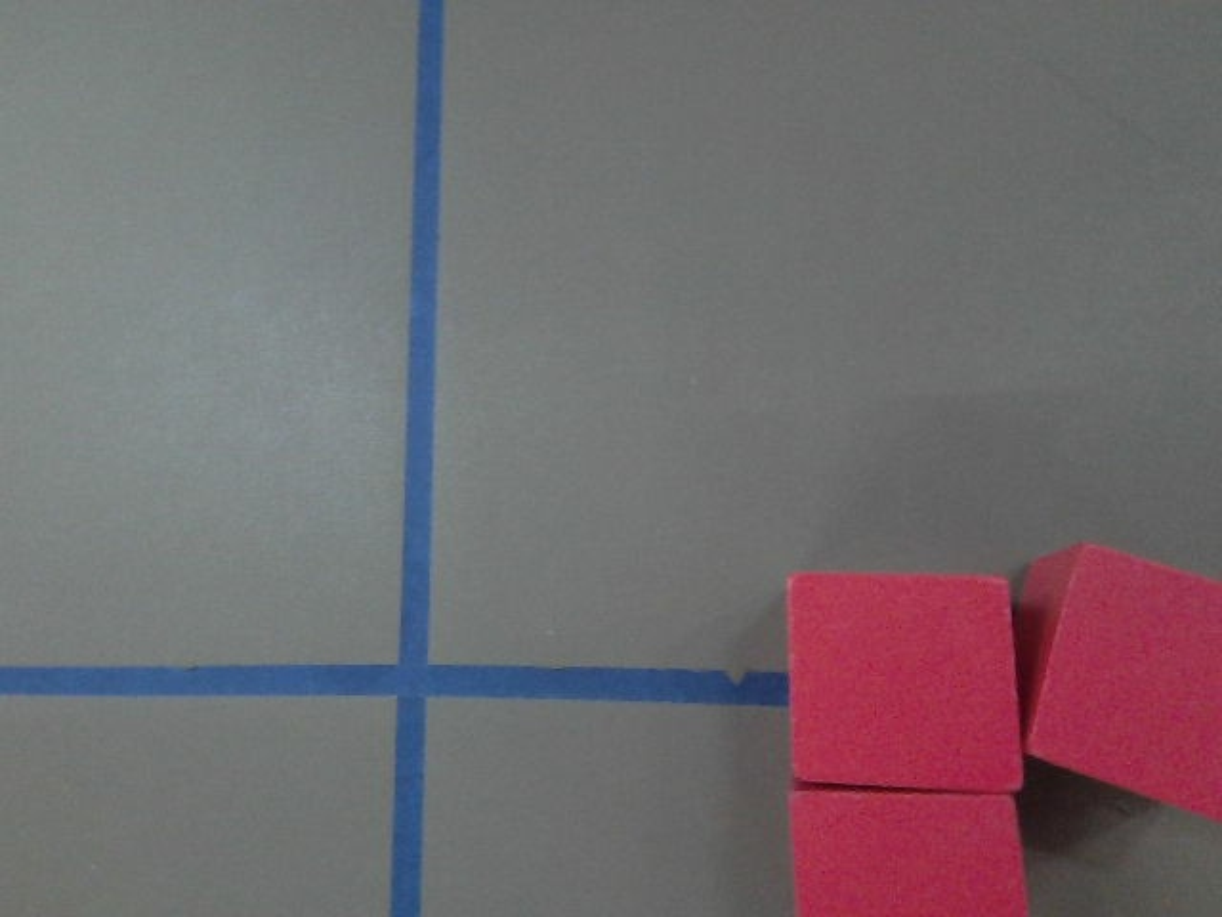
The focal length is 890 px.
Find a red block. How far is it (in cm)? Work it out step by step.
Location: (1117, 629)
Edges: (1119, 553), (1119, 784)
Apparent size = 784 - 553 = 231 px
Actual size ~ 5.2 cm
Depth = focal length * actual size / apparent size = 890 * 5.2 / 231 = 20.0 cm
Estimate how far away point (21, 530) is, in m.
0.325
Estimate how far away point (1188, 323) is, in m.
0.252
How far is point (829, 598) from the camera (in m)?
0.218
